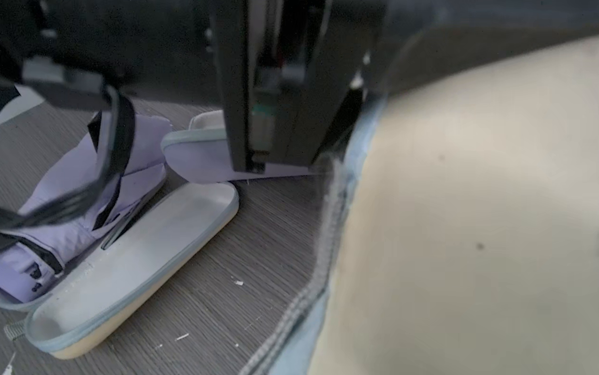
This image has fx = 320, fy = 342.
**I want to know how far the lavender sleeve at column 201, row 159 is from the camera. A rough figure will do.**
247mm.

**What's the 3D distance pixel column 177, row 361 to the lavender sleeve at column 201, row 159? A rough figure will do.**
139mm.

**Estimate the real-world distance between pixel column 164, row 230 and pixel column 153, row 343. A rough figure will do.**
79mm.

